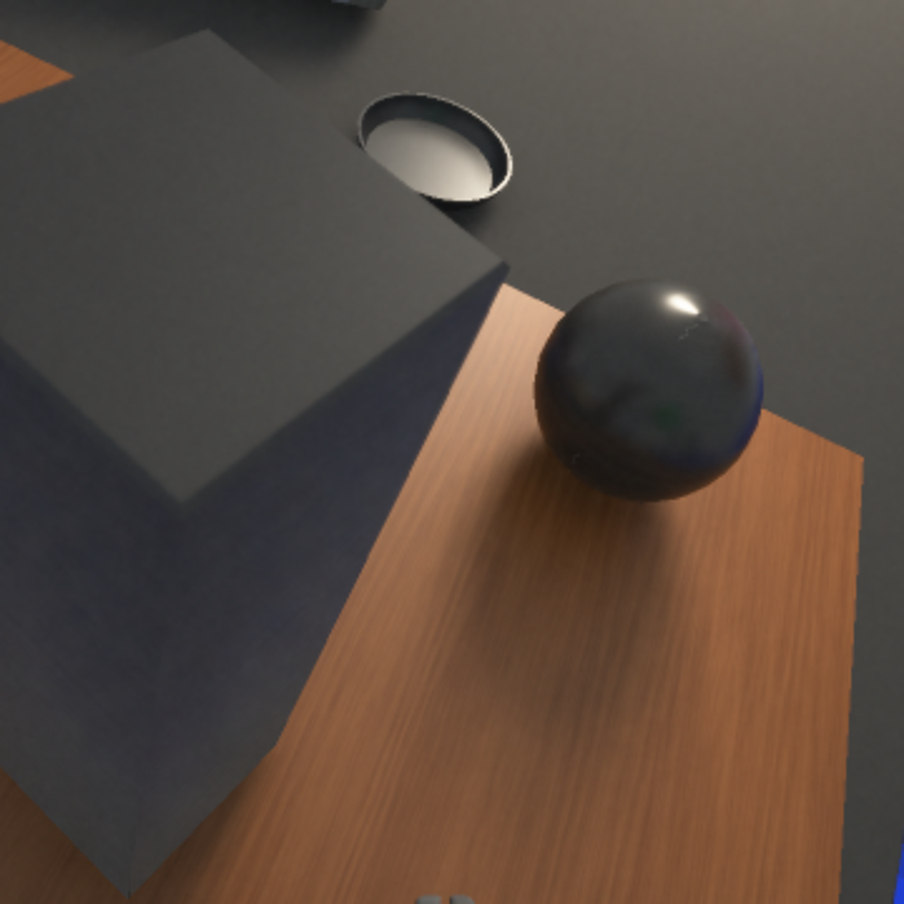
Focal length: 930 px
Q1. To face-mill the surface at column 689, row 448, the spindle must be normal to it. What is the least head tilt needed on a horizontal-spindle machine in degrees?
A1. 24 degrees

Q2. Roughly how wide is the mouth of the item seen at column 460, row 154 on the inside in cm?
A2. 5.9 cm

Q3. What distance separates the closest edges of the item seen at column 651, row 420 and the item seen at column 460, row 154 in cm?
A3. 7.7 cm

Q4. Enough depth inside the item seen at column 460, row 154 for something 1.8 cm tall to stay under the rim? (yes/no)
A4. No

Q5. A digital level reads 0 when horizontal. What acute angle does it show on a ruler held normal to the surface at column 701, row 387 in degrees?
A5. 54 degrees

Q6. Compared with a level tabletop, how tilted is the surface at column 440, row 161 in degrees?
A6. 0 degrees

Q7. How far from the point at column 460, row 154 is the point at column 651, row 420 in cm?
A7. 17.2 cm

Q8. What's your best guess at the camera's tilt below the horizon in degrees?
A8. 51 degrees

